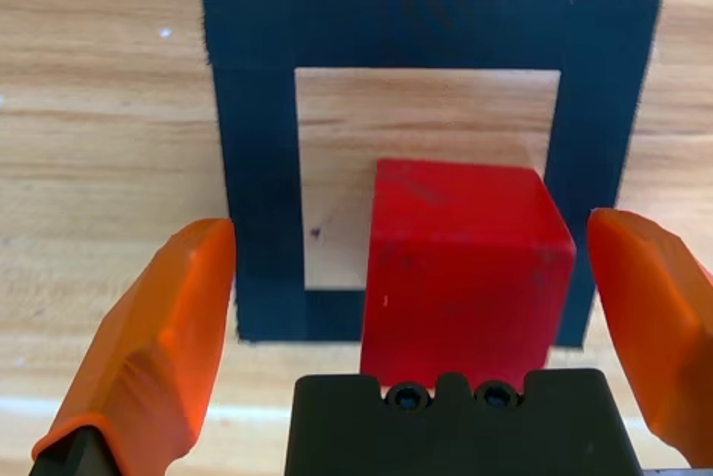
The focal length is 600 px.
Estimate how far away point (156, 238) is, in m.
0.16
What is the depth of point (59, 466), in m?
0.08
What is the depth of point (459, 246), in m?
0.11
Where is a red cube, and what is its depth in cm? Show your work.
Position in the image: (473, 250)
Opposite edges: (368, 269), (568, 284)
Size in pixels = sqrt((568 - 368)**2 + (284 - 269)**2) = 201 px
Physical size ~ 3.9 cm
Depth = focal length * physical size / size in pixels = 600 * 3.9 / 201 = 11.6 cm
